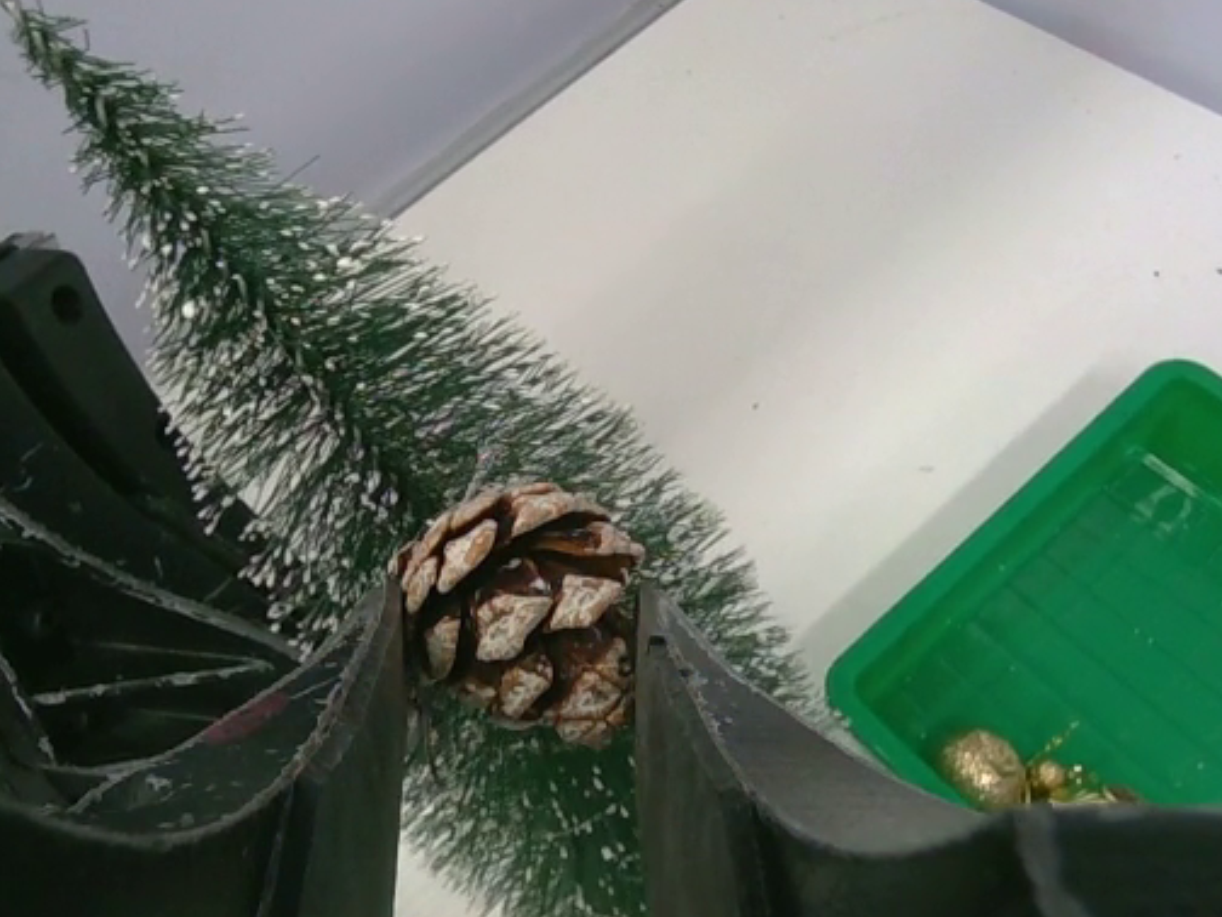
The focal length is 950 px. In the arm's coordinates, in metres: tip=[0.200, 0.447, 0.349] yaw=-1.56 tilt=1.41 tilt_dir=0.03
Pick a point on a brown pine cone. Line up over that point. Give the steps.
Brown pine cone: at (517, 576)
Going straight down, the gripper lands at: (528, 610)
Error right in the picture ≈ 0.001 m
Error up in the picture ≈ -0.001 m
Picture right, in the arm's axes = (cos(yaw), sin(yaw)) = (cos(-1.56), sin(-1.56)) = (0.011, -1.000)
Picture up, in the arm's axes = (-sin(yaw), cos(yaw)) = (1.000, 0.011)
Move = error right × picture right + error up × picture up = 0.001 × (0.011, -1.000) + (-0.001) × (1.000, 0.011) = (-0.001, -0.001) m
Target = tip + move = (0.200, 0.447) + (-0.001, -0.001) = (0.199, 0.446) m
Length of the move = √((-0.001)² + (-0.001)²) = 0.001 m
Lined up to begin with (within 0.02 m)? 0.001 < 0.02, so yes
